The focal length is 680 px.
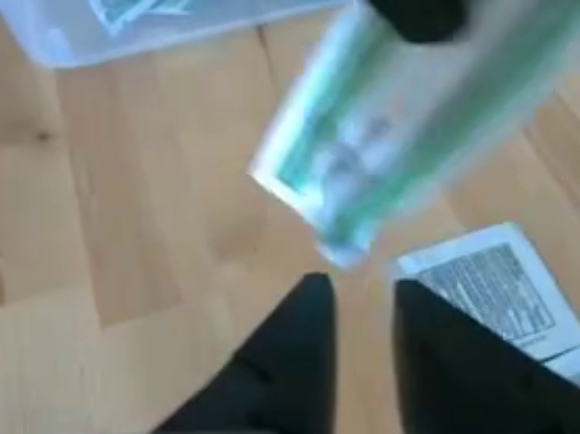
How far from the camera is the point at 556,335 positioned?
0.223 m

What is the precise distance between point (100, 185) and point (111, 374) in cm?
7.8

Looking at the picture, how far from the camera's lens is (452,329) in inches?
3.36

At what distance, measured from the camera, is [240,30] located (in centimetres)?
31.1

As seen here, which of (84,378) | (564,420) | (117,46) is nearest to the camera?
(564,420)

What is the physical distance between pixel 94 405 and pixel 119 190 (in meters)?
0.085

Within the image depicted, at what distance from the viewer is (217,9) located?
311mm

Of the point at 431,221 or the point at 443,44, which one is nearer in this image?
the point at 443,44

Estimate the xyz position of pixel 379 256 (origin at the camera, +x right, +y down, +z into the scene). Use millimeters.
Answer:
(32, 14, 243)

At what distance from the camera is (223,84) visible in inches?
11.55

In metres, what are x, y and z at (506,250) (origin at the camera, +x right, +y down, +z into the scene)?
(0.078, 0.012, 0.242)

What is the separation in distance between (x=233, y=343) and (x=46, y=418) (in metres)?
0.063

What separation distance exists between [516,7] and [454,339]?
45 mm

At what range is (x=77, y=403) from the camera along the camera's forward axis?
21.9cm

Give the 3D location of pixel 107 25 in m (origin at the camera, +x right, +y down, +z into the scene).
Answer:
(-0.080, -0.084, 0.295)

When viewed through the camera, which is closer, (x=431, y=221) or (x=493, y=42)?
(x=493, y=42)

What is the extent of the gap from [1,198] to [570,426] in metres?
0.247

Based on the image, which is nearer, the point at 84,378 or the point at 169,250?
the point at 84,378

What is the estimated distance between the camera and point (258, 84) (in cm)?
29.3

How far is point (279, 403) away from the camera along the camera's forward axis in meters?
0.066

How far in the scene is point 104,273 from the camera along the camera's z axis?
245mm

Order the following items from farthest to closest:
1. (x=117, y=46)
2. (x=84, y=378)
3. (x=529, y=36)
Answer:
(x=117, y=46) > (x=84, y=378) > (x=529, y=36)

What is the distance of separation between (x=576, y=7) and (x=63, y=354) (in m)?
0.196
